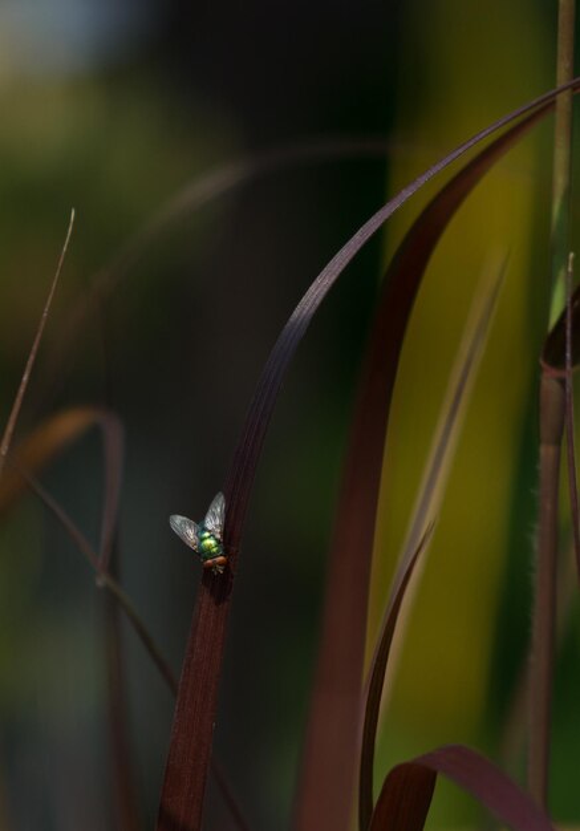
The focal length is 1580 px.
| nearer of the reddish-brown stem seen at x=544, y=583 and the curved grass blade seen at x=426, y=513 | The reddish-brown stem |
